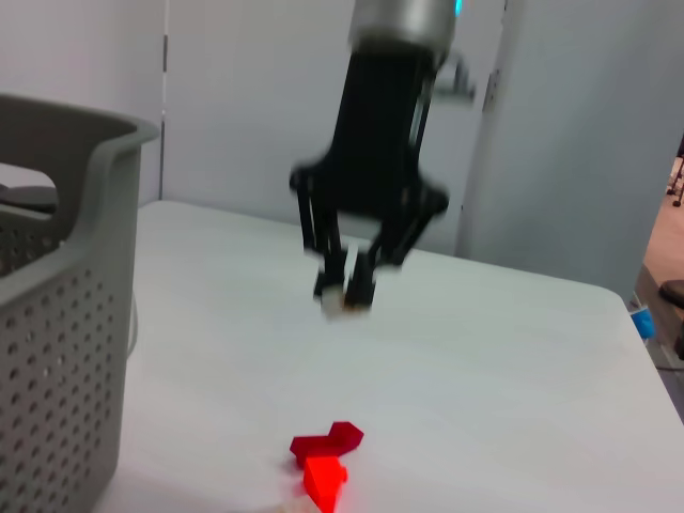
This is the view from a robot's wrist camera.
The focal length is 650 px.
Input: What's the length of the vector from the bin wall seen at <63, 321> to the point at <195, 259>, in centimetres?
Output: 42.9
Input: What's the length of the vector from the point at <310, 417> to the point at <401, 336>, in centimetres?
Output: 16.0
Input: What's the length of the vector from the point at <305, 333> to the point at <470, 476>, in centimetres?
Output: 20.0
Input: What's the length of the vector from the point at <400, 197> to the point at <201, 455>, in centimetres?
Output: 19.9
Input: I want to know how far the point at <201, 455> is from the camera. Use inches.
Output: 15.4
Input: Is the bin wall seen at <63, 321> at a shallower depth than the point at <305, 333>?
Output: Yes
